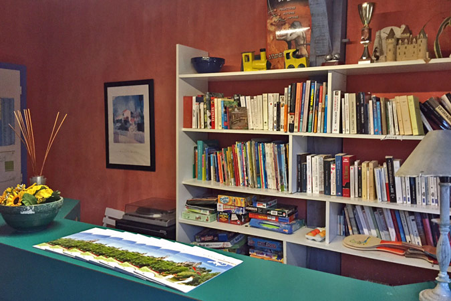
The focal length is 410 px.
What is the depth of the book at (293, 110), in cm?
278.1
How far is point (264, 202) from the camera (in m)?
3.01
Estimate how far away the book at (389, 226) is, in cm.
259.1
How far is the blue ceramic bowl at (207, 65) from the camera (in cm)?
316.0
